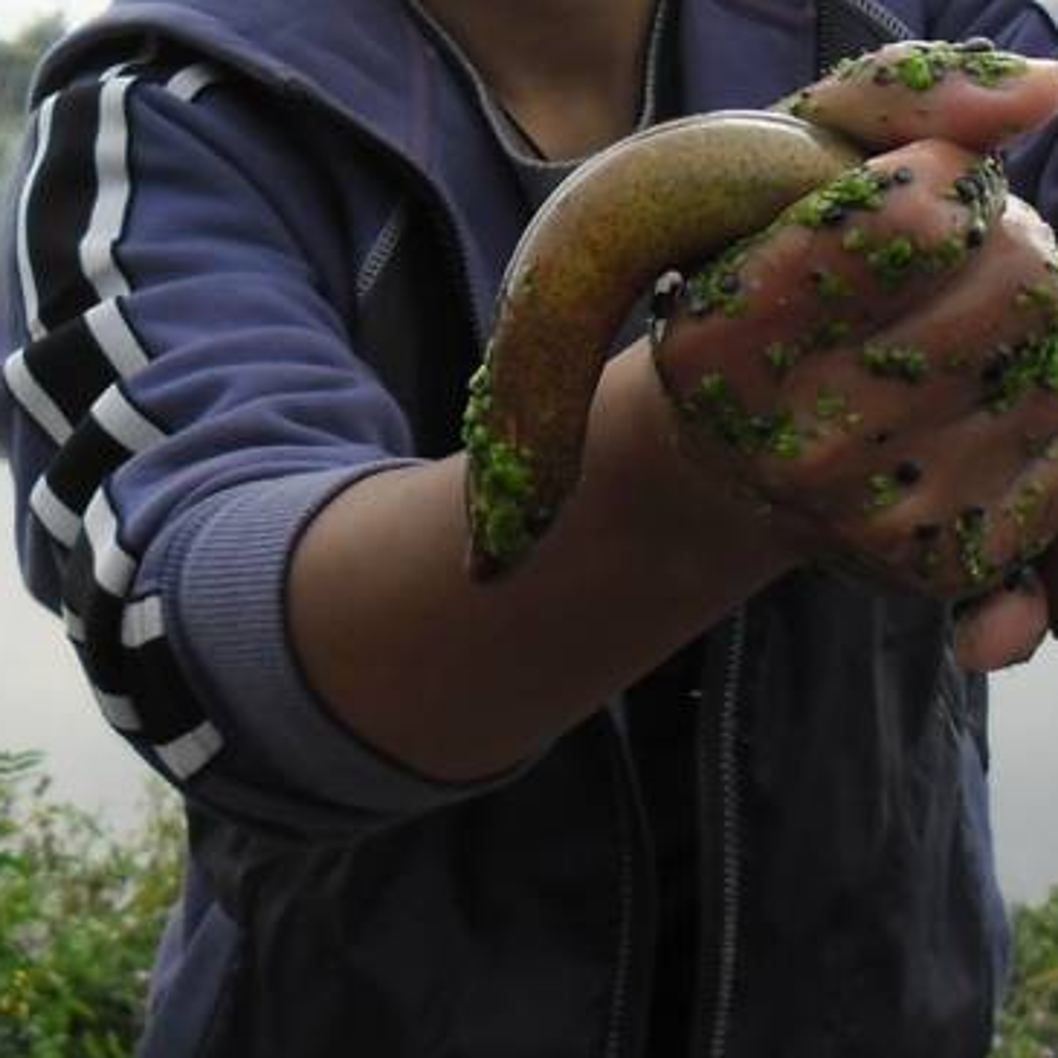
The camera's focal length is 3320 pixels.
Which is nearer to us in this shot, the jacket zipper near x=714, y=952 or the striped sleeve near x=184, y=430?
striped sleeve

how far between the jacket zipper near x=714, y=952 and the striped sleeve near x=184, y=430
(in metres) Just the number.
0.37

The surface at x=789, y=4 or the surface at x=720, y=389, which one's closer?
surface at x=720, y=389

